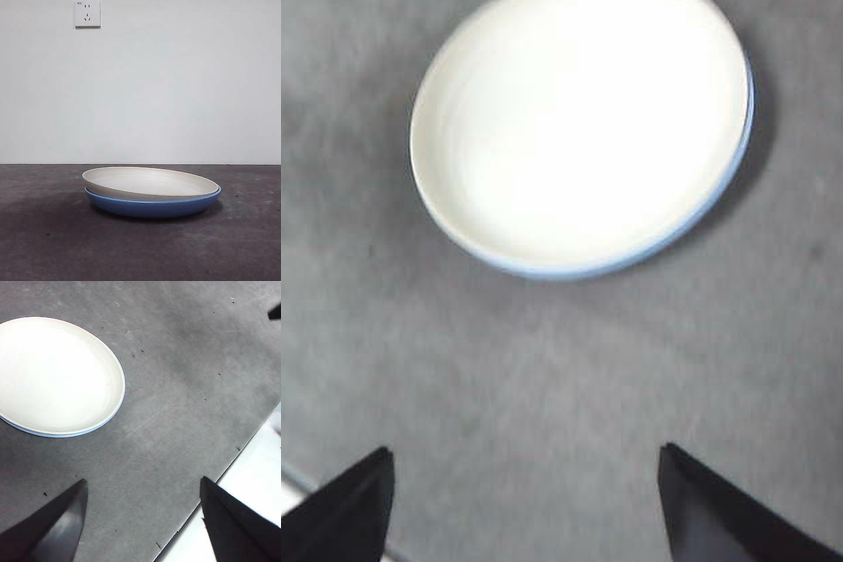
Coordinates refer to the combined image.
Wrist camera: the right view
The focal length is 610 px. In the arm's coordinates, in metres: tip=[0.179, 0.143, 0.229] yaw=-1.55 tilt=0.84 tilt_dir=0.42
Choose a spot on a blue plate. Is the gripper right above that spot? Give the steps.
Blue plate: at (727, 181)
Where the gripper would land: (688, 528)
Offset right in the image ≈ 0.040 m
Offset up in the image ≈ 0.171 m
Image right, in the arm's axes = (cos(yaw), sin(yaw)) = (cos(-1.55), sin(-1.55)) = (0.021, -1.000)
Image up, in the arm's axes = (-sin(yaw), cos(yaw)) = (1.000, 0.021)
Move = offset right × image right + offset up × image up = 0.040 × (0.021, -1.000) + 0.171 × (1.000, 0.021) = (0.172, -0.036) m
Target = tip + move = (0.179, 0.143) + (0.172, -0.036) = (0.351, 0.107) m
Distance to move = √(0.172² + (-0.036)²) = 0.176 m
Lined up (within 0.02 m)? 0.176 ≥ 0.02, so no
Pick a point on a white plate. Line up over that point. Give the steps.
White plate: at (581, 124)
Where the gripper would land: (688, 528)
Offset right in the image ≈ -0.042 m
Offset up in the image ≈ 0.241 m
Image right, in the arm's axes = (cos(yaw), sin(yaw)) = (cos(-1.55), sin(-1.55)) = (0.021, -1.000)
Image up, in the arm's axes = (-sin(yaw), cos(yaw)) = (1.000, 0.021)
Move = offset right × image right + offset up × image up = -0.042 × (0.021, -1.000) + 0.241 × (1.000, 0.021) = (0.240, 0.047) m
Target = tip + move = (0.179, 0.143) + (0.240, 0.047) = (0.419, 0.190) m
Distance to move = √(0.240² + 0.047²) = 0.245 m
Lined up to begin with (within 0.02 m)? 0.245 ≥ 0.02, so no
